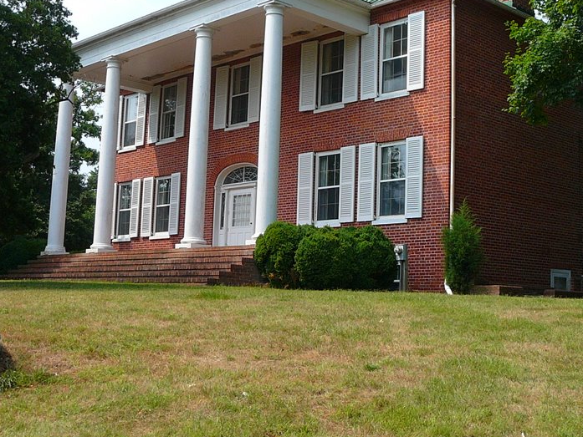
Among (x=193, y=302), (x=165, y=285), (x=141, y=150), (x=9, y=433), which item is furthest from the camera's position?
(x=141, y=150)

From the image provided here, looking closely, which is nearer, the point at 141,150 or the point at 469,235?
the point at 469,235

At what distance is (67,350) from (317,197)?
13.7 meters

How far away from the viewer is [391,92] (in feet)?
67.7

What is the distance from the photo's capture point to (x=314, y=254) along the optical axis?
17.3 meters

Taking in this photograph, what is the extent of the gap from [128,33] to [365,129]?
7397 mm

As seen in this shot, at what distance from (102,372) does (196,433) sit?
1.93 meters

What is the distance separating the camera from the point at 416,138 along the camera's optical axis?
19.9 metres

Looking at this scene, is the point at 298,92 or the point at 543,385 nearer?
the point at 543,385

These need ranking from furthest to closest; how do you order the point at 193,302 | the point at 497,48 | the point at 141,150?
the point at 141,150
the point at 497,48
the point at 193,302

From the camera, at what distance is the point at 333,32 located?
72.5 feet

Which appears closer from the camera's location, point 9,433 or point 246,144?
point 9,433

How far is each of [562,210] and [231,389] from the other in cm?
1639

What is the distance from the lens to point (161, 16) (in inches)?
900

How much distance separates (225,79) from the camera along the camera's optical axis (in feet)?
82.4

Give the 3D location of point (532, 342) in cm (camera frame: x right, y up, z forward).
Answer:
(242, -125, 910)

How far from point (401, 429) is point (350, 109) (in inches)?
620

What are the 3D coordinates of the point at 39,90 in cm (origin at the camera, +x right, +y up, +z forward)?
(-492, 251, 1781)

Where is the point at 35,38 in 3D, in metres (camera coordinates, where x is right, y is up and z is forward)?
(-5.00, 3.52, 17.76)

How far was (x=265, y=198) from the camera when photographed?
64.1 feet

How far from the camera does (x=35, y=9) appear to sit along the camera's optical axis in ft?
58.6

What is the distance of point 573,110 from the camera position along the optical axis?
22906 millimetres

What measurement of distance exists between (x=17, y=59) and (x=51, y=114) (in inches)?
61.4
